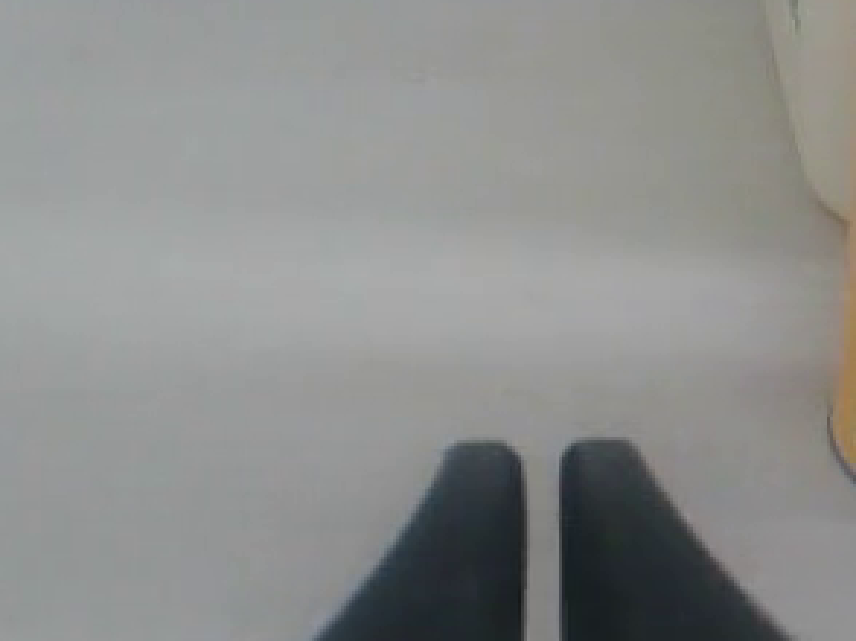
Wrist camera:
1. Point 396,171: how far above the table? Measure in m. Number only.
0.000
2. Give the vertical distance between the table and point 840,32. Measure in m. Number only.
0.072
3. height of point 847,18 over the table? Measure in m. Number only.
0.078
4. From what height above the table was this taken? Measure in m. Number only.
0.264
